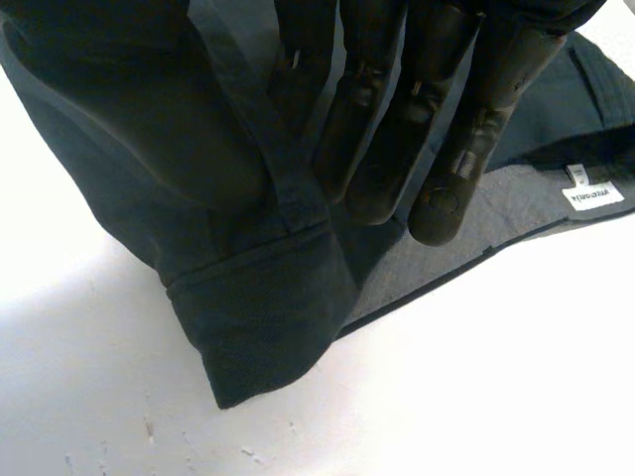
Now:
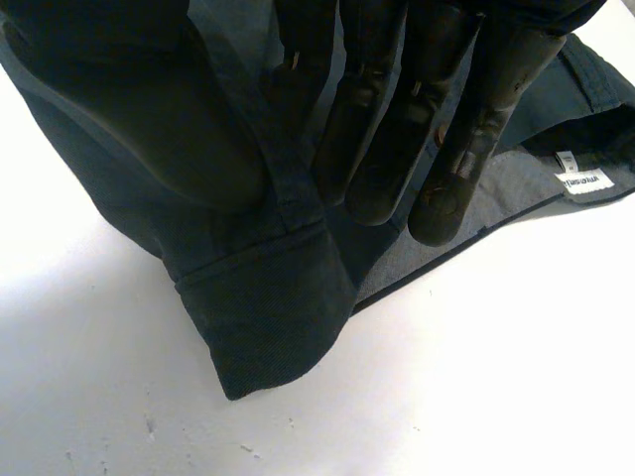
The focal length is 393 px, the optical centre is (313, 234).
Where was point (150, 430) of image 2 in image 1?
[149, 434]
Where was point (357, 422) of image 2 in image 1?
[357, 425]
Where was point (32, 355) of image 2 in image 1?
[31, 359]
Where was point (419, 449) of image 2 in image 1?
[418, 452]
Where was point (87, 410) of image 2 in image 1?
[87, 414]
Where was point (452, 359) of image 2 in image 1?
[452, 361]
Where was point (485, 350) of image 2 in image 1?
[484, 352]
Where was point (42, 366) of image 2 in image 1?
[41, 370]
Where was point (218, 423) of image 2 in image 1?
[218, 427]
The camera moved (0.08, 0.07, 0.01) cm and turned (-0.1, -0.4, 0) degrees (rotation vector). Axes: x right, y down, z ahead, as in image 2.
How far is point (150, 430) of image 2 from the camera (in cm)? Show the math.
In image 1: (149, 434)
Lens distortion: small
Without the rotation = (149, 434) rotated by (0.1, 0.4, 0) degrees = (152, 433)
Parallax in y = 433 - 430 = 3 px, too small to triangulate
Depth ≈ 11.6 cm
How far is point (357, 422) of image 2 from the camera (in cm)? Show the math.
In image 1: (357, 425)
Lens distortion: small
Without the rotation = (357, 425) rotated by (0.1, 0.4, 0) degrees = (360, 424)
Parallax in x = 360 - 357 = 3 px, too small to triangulate
Depth ≈ 14.4 cm
